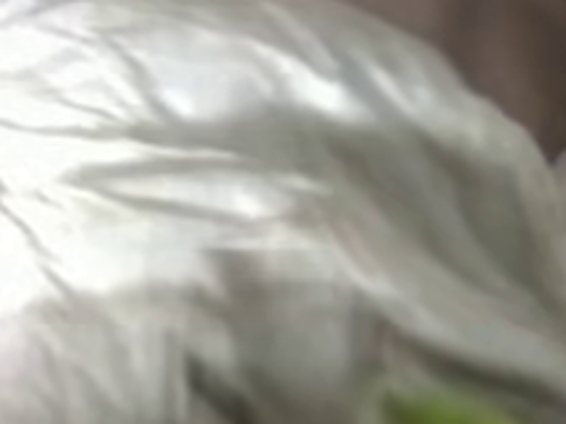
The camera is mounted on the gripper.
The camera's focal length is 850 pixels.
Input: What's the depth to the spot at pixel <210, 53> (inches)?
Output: It's 4.1 in away.
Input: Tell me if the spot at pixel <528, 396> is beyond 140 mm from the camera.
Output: No
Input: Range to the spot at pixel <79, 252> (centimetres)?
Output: 10.6 cm.
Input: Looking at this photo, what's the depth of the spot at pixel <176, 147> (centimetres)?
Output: It's 10.3 cm away.
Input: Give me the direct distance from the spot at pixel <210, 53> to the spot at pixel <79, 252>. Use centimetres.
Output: I get 2.7 cm.
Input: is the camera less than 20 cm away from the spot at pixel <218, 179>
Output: Yes
